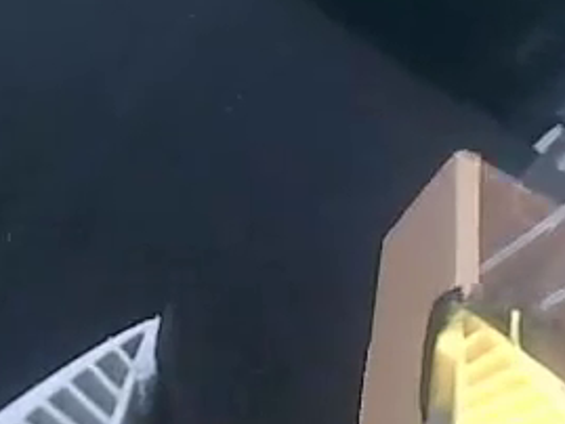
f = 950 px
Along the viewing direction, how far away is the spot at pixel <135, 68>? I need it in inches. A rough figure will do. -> ~13 inches
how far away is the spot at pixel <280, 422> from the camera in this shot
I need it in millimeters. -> ~260 millimeters
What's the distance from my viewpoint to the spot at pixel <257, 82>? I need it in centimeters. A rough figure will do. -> ~36 centimeters
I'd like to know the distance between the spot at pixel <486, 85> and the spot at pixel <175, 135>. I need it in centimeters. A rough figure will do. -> ~41 centimeters
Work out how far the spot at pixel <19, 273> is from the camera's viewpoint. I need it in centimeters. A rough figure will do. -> ~25 centimeters
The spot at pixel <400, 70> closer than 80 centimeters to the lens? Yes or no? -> yes
